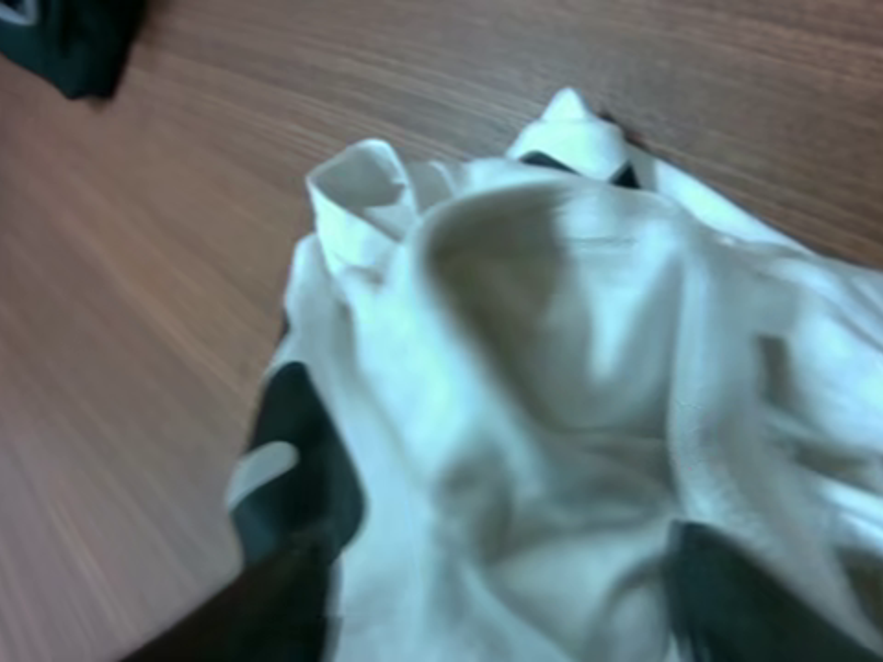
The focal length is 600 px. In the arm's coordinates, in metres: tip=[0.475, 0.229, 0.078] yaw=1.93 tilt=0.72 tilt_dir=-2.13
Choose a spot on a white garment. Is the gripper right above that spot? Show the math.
White garment: at (606, 368)
Spot straight below the gripper: (561, 527)
Offset right in the image ≈ 0.003 m
Offset up in the image ≈ 0.031 m
Image right, in the arm's axes = (cos(yaw), sin(yaw)) = (cos(1.93), sin(1.93)) = (-0.352, 0.936)
Image up, in the arm's axes = (-sin(yaw), cos(yaw)) = (-0.936, -0.352)
Move = offset right × image right + offset up × image up = 0.003 × (-0.352, 0.936) + 0.031 × (-0.936, -0.352) = (-0.030, -0.008) m
Target = tip + move = (0.475, 0.229) + (-0.030, -0.008) = (0.445, 0.221) m
Distance to move = √((-0.030)² + (-0.008)²) = 0.031 m
Lined up (within 0.02 m)? 0.031 ≥ 0.02, so no
